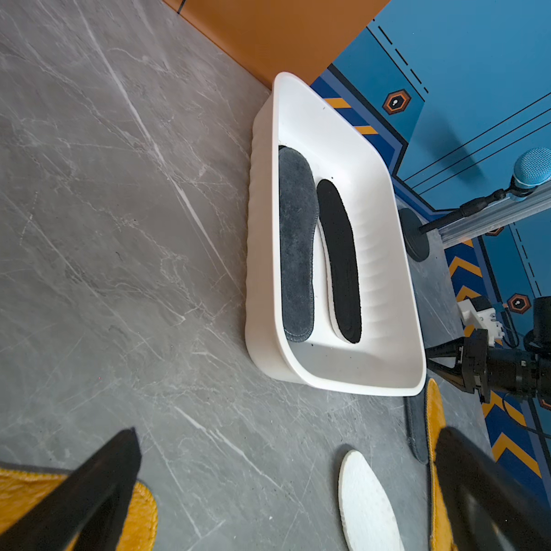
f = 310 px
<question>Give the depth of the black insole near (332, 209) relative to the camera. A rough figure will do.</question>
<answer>46 cm, roughly.</answer>
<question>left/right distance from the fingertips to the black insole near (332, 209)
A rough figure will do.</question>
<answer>About 6 cm to the right, I think.</answer>
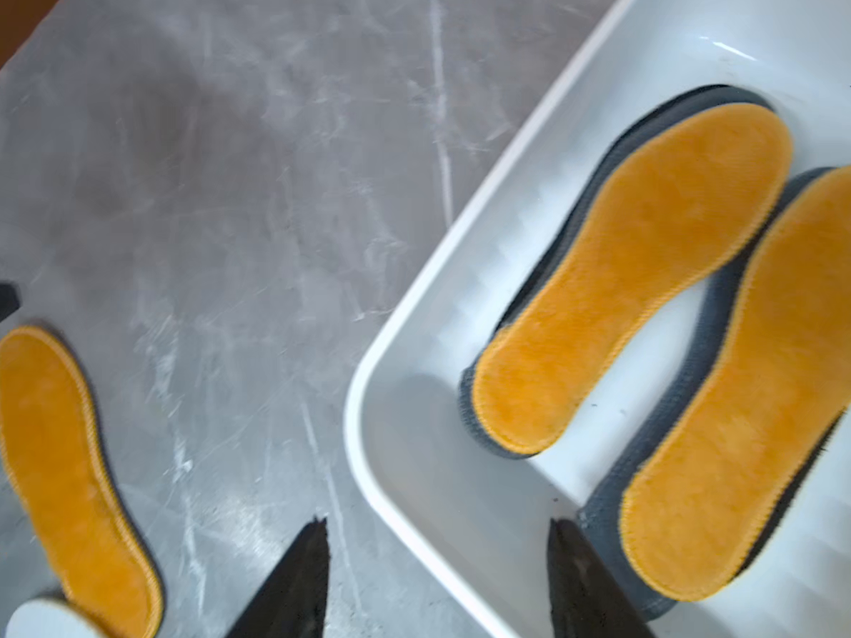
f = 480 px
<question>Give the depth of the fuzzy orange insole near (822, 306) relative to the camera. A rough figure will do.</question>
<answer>25 cm, roughly.</answer>
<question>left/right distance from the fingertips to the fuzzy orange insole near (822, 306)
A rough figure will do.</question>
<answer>About 20 cm to the right, I think.</answer>
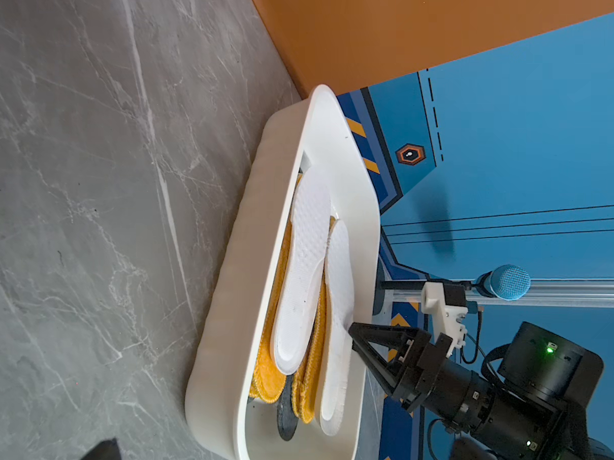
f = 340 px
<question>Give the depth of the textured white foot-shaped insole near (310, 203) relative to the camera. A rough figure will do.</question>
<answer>37 cm, roughly.</answer>
